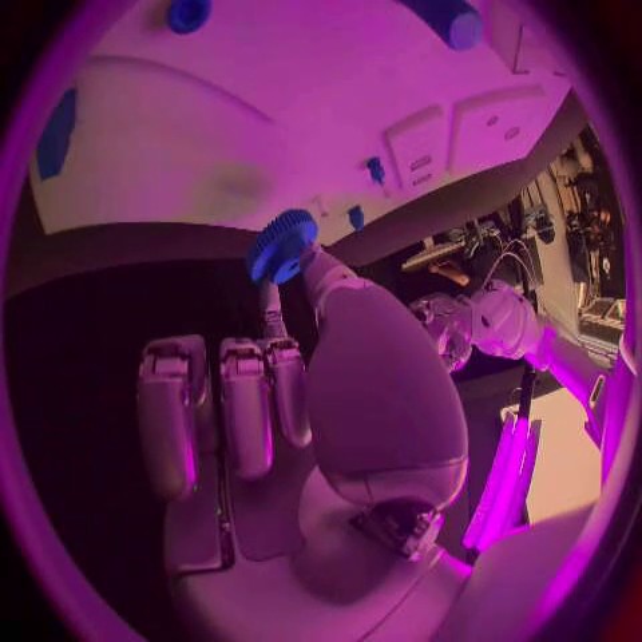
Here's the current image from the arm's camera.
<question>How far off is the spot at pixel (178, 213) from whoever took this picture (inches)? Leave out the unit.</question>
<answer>4.6</answer>
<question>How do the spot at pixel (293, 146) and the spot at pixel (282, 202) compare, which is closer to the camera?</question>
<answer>spot at pixel (293, 146)</answer>
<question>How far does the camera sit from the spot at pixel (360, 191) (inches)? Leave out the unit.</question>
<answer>7.5</answer>
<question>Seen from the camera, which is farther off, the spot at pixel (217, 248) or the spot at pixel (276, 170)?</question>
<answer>spot at pixel (217, 248)</answer>
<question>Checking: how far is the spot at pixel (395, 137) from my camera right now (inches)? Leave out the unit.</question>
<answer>4.2</answer>
